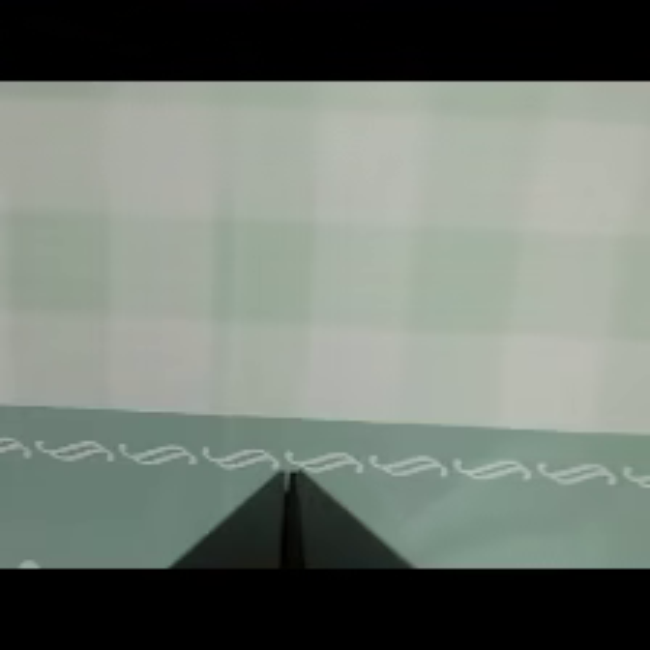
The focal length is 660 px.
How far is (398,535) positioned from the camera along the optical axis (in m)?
0.30

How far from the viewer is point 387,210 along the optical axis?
10.39 inches

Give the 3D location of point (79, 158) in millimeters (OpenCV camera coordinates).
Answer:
(-79, -80, 261)

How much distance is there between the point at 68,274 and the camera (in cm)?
27.3

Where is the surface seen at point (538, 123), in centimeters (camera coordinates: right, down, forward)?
(9.7, -9.1, 25.4)

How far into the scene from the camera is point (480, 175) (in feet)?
0.85

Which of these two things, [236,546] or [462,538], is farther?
[462,538]

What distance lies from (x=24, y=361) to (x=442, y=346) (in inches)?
6.95

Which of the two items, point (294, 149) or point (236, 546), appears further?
point (294, 149)

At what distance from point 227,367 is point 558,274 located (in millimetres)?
140

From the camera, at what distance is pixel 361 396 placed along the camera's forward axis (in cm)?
28.3

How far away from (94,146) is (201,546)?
18.0 centimetres

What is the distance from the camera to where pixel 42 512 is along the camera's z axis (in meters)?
0.30

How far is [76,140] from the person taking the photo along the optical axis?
25.9cm

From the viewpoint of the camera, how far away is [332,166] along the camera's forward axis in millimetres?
259

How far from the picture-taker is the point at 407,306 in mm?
274

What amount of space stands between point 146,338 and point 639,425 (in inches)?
8.36

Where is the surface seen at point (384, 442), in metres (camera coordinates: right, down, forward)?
(0.044, 0.035, 0.288)

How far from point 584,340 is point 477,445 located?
0.202ft

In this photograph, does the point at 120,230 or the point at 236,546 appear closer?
the point at 236,546

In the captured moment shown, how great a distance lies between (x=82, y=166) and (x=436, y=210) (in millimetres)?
141
